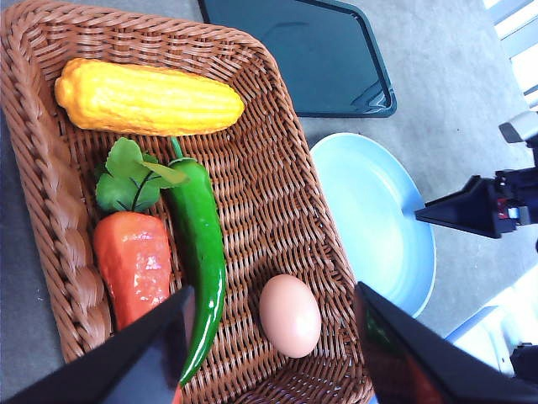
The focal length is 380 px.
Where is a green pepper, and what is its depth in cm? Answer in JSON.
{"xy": [200, 253], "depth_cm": 25.6}
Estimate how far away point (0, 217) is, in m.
0.230
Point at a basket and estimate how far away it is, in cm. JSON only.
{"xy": [277, 194], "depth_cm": 31.8}
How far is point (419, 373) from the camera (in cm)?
8.0
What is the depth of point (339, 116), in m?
0.453
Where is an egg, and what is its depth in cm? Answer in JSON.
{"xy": [290, 316], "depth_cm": 27.4}
